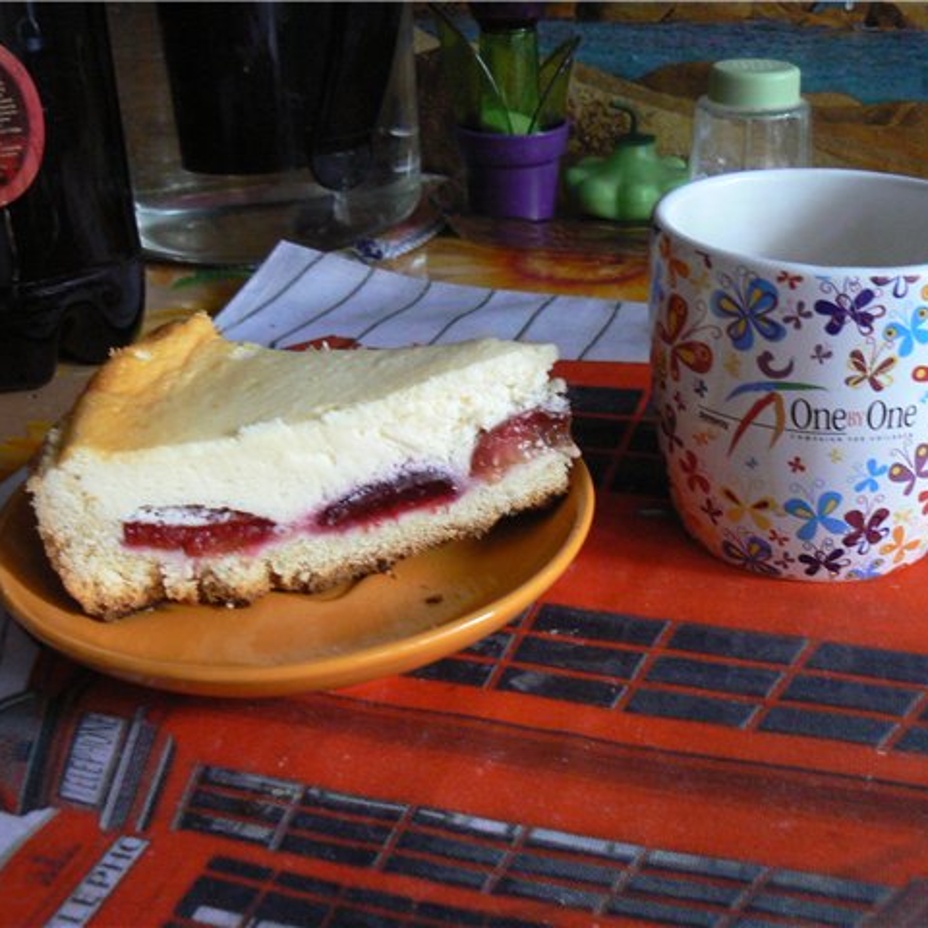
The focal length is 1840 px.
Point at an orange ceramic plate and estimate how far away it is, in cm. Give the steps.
Location: (292, 619)
Opposite edges: (31, 631), (565, 567)
Size in pixels = sqrt((565 - 31)^2 + (631 - 567)^2) = 538 px
Actual size ≈ 12.8 cm
Depth = focal length * actual size / size in pixels = 1840 * 12.8 / 538 = 43.8 cm
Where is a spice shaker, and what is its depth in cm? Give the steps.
Location: (751, 118)
Opposite edges: (691, 169), (801, 76)
Size in pixels = sqrt((801 - 691)^2 + (169 - 76)^2) = 144 px
Actual size ≈ 5.4 cm
Depth = focal length * actual size / size in pixels = 1840 * 5.4 / 144 = 69.0 cm
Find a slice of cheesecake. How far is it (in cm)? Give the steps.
Location: (287, 463)
Opposite edges: (35, 505), (569, 420)
Size in pixels = sqrt((569 - 35)^2 + (505 - 420)^2) = 541 px
Actual size ≈ 13.4 cm
Depth = focal length * actual size / size in pixels = 1840 * 13.4 / 541 = 45.6 cm
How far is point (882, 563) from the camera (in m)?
0.462
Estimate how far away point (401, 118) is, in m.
0.711
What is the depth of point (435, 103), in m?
0.780
